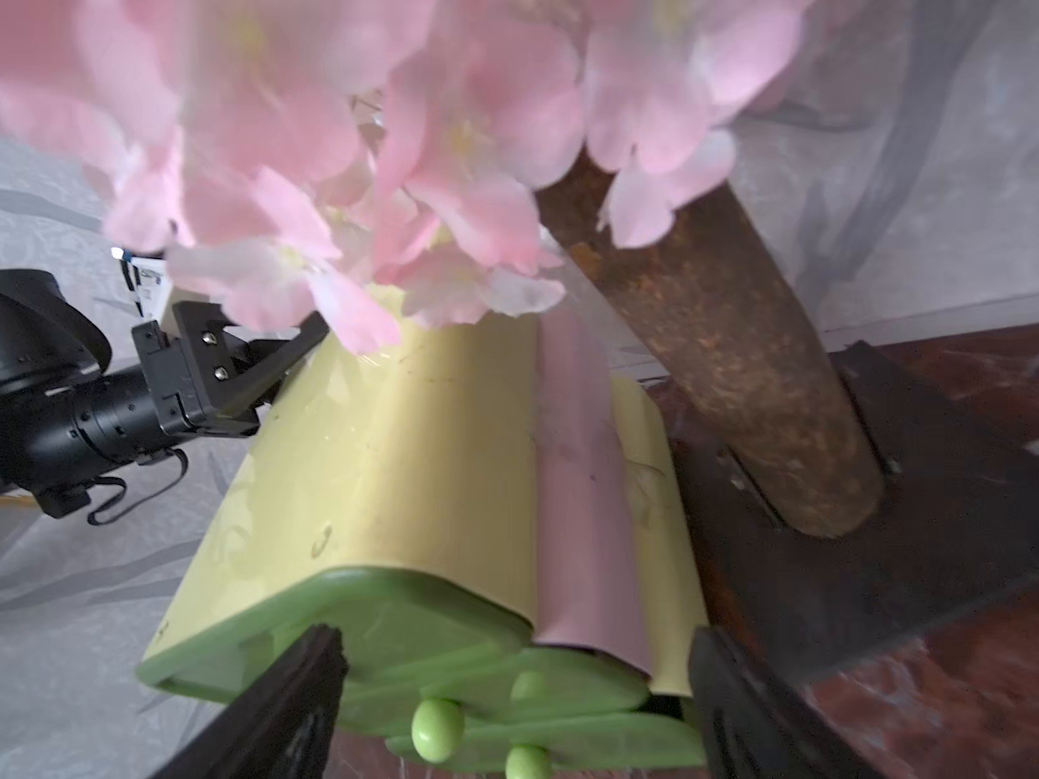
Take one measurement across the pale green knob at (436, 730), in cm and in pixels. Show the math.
Physical size ≈ 2.3 cm
Endpoints: (411, 727), (462, 734)
Size in pixels = √((462 − 411)² + (734 − 727)²) = 51 px
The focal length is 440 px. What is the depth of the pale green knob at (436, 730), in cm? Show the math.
Depth = focal length × physical size / size in pixels = 440 × 2.3 / 51 = 19.8 cm
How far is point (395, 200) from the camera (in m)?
0.07
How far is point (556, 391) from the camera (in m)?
0.21
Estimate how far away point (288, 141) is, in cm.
6.1
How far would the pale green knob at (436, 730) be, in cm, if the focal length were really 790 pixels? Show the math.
Depth = focal length × physical size / size in pixels = 790 × 2.3 / 51 = 35.6 cm
